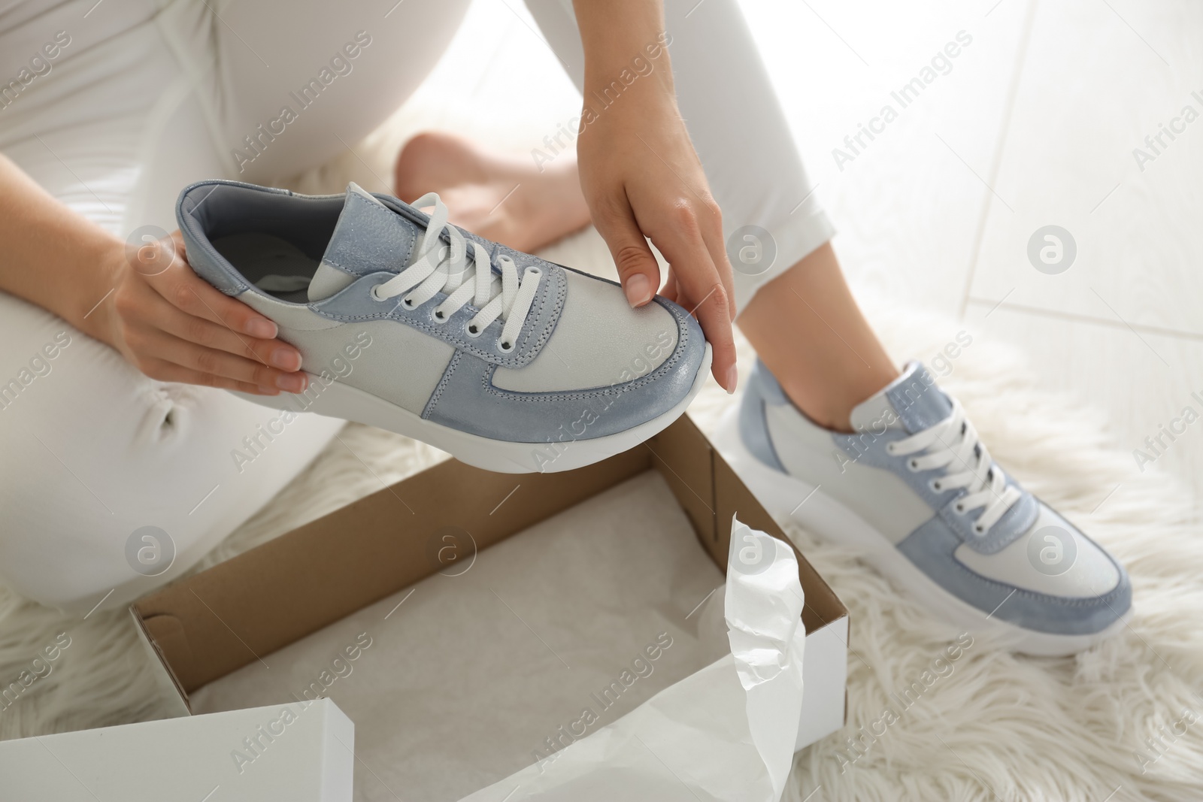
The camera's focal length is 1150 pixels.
Query: The white rubber sole located at (473,444) is how far from the camera in meters?
Result: About 0.541 m.
Query: The grey sneaker located at (446,328) is how far from the camera in meters?
Result: About 0.527 m.
Query: Pixel (864,484) is how far from the camera in meters?
Result: About 0.649 m.
Query: Pixel (1175,389) is how far from the camera in meters?
Result: About 0.747 m.
Query: Pixel (428,387) is how far from the camera in meters?
Result: About 0.535 m.
Query: Pixel (75,46) is how far from the camera in meters?
Result: About 0.631 m.
Query: Please give distance of the white rubber sole located at (473,444) from the grey sneaker located at (446,328). (in meters)
Result: About 0.056 m.
